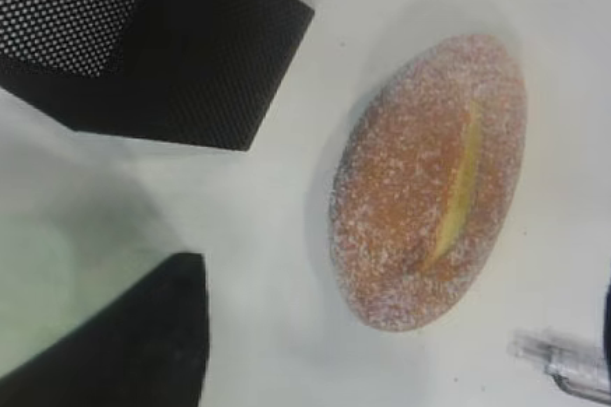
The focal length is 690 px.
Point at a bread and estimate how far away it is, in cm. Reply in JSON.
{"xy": [427, 185], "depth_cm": 22.4}
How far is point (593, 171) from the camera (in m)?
0.271
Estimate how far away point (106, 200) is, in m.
0.324
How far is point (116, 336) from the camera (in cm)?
8.9
